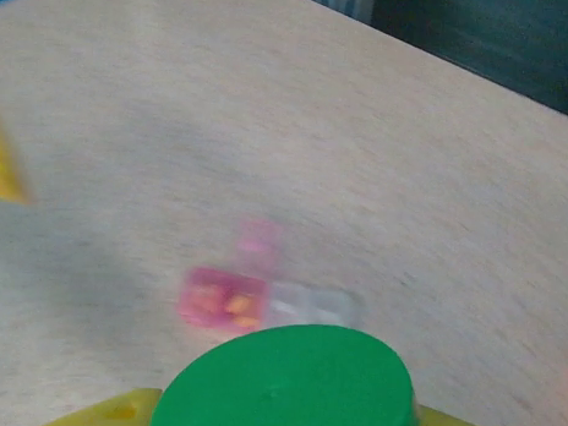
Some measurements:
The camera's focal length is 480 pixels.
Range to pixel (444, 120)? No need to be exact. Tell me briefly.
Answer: Depth: 0.47 m.
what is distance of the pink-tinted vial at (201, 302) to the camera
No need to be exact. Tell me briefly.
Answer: 0.33 m, roughly.
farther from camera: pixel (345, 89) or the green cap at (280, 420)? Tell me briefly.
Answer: My answer is pixel (345, 89).
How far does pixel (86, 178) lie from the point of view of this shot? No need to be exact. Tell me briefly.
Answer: Close to 0.42 m.
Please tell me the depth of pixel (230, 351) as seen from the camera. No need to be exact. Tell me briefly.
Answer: 0.08 m.
